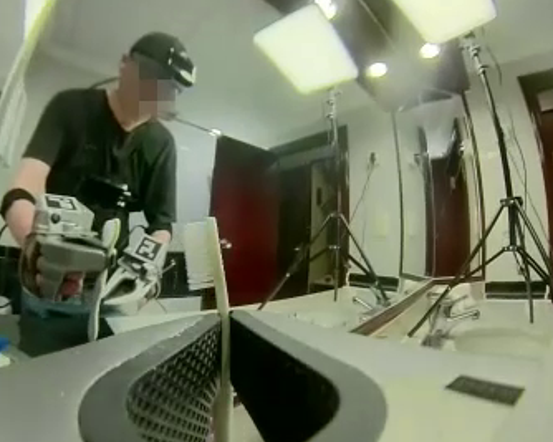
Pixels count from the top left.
Input: Which one's further back, the surface at [375, 214] or the surface at [186, 373]?
Output: The surface at [375, 214].
Input: Which one's further back, the surface at [371, 204] or the surface at [262, 216]?
Output: The surface at [262, 216].
Input: Which one's further back, the surface at [90, 5] or the surface at [47, 72]?
Output: The surface at [47, 72].
